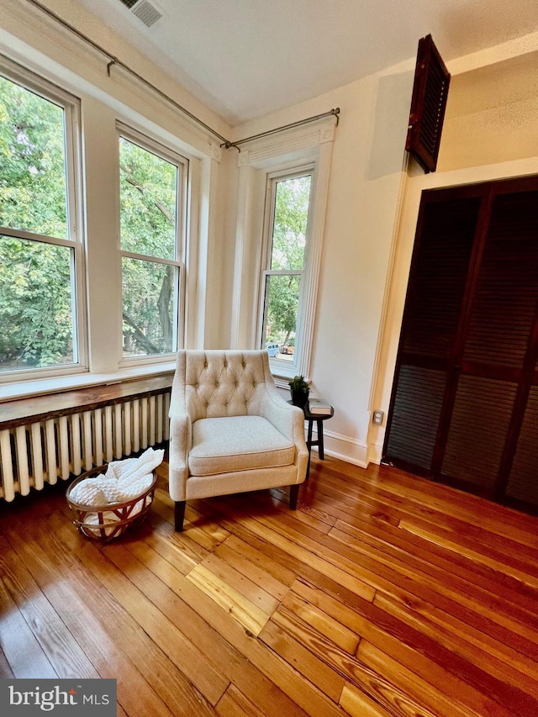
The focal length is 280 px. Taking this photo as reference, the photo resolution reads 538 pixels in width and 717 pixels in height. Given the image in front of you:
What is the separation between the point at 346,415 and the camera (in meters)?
2.23

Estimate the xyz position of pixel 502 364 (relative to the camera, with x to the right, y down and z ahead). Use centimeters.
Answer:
(149, 4, 178)

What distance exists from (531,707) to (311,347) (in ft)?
6.36

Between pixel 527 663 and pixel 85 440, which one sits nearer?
pixel 527 663

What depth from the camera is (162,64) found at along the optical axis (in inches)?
75.0

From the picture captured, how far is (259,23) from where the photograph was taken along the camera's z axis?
5.26 feet

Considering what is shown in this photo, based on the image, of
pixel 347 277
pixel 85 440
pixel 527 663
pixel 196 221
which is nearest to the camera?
pixel 527 663

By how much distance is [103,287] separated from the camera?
6.39 feet

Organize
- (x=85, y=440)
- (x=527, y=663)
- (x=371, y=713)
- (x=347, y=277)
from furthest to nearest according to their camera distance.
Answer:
(x=347, y=277), (x=85, y=440), (x=527, y=663), (x=371, y=713)

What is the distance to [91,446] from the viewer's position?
5.62ft

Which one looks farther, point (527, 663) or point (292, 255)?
point (292, 255)

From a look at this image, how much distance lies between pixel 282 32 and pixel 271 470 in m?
2.54

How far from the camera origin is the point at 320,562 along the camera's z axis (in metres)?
1.34

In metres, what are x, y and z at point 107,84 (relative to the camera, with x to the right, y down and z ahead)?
(-0.99, -1.68, 1.71)

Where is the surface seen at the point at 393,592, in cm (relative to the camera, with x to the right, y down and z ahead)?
(55, 102, 122)

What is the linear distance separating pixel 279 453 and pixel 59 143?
7.49 ft

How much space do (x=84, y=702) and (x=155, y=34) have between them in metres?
3.10

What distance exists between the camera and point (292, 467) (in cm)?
160

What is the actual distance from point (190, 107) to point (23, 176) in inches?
53.2

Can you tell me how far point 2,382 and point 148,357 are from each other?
92 centimetres

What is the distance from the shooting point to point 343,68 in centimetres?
186

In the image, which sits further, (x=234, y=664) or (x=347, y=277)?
(x=347, y=277)

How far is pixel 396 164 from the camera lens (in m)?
1.88
